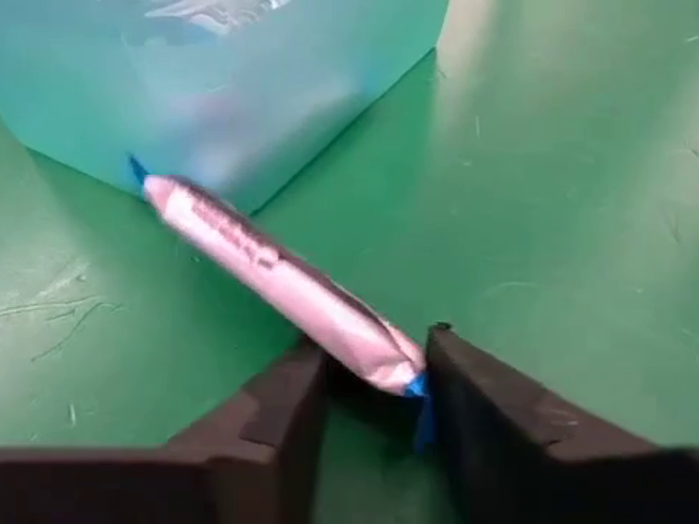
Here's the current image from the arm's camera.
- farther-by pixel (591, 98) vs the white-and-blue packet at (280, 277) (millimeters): 92
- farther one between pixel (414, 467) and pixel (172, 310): pixel (172, 310)
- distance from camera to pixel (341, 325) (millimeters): 88
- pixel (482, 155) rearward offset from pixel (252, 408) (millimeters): 92
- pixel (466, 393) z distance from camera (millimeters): 80
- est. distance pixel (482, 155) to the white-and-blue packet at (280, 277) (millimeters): 97
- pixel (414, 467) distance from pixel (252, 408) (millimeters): 42
